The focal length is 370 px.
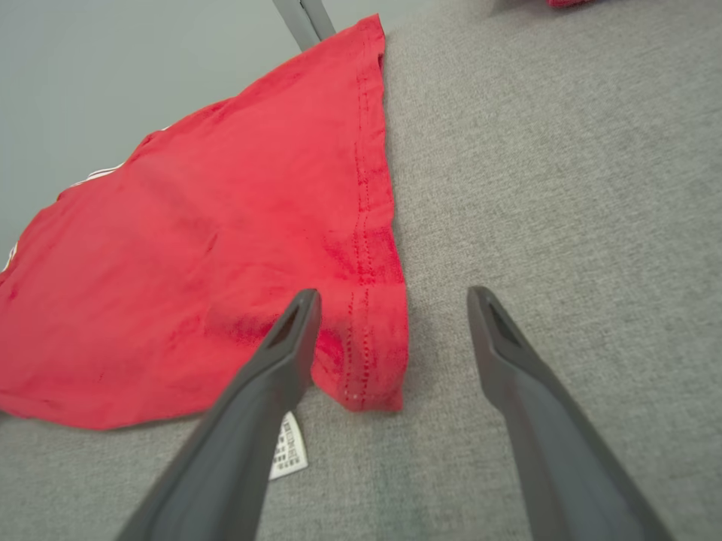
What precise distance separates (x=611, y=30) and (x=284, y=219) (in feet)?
0.601

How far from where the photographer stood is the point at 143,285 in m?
0.205

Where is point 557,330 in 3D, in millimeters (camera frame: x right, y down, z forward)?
(59, 18, 107)

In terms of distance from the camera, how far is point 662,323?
3.78 inches

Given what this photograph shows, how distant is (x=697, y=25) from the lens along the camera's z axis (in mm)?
146

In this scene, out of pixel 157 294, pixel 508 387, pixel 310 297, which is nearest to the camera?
pixel 508 387

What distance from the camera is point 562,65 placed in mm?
166

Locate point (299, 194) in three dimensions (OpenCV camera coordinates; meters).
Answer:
(-0.031, -0.038, 0.189)

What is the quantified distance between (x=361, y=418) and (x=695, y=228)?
0.389 ft

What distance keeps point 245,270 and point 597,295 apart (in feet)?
0.418

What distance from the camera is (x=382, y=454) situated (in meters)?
0.112

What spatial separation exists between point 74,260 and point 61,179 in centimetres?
69.3

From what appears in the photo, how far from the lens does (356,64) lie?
0.256 metres

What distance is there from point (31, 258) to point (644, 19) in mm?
472

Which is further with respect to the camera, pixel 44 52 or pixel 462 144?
pixel 44 52

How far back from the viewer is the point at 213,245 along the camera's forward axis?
176 mm

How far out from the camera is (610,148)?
0.130 m

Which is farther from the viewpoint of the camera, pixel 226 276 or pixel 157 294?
pixel 157 294

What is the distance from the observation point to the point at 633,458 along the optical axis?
8.6cm

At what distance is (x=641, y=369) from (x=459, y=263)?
0.062 m

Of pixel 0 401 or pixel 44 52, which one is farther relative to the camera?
pixel 44 52

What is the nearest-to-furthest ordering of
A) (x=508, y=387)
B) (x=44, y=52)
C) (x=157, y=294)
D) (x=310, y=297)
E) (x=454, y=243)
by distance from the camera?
(x=508, y=387) → (x=310, y=297) → (x=454, y=243) → (x=157, y=294) → (x=44, y=52)

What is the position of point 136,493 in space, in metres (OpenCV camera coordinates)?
(-0.088, 0.088, 0.146)
